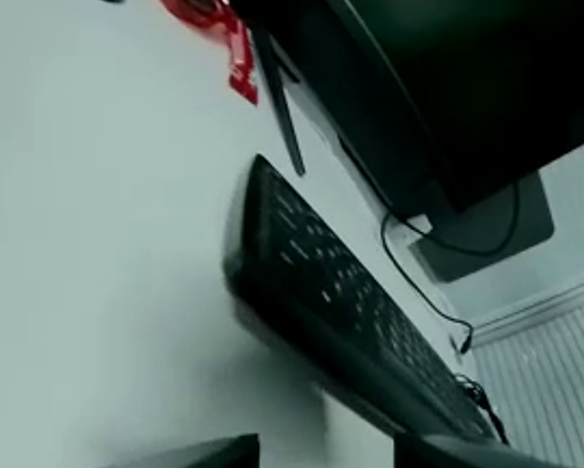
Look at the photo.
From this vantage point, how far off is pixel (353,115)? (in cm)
46.6 centimeters.

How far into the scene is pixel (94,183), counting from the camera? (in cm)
13.3 centimeters.

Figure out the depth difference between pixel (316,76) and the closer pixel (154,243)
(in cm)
30.4 centimeters.

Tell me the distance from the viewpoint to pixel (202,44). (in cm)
27.8 centimeters.

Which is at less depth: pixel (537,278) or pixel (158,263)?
Pixel (158,263).

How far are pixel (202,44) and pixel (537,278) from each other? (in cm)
74.9 centimeters.

